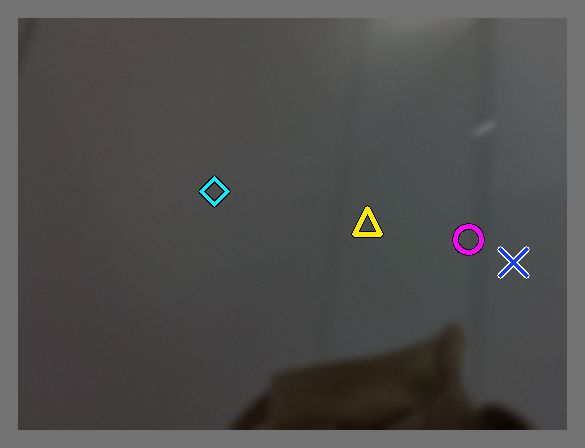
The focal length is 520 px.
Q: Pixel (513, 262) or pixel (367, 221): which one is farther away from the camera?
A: The more distant is pixel (513, 262).
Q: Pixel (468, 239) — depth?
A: Close to 90.3 centimeters.
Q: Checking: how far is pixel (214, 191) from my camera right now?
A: Depth: 57.6 centimeters.
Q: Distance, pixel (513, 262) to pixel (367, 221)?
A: About 35.5 centimeters.
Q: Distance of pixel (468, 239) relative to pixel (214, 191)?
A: My estimate is 51.5 centimeters.
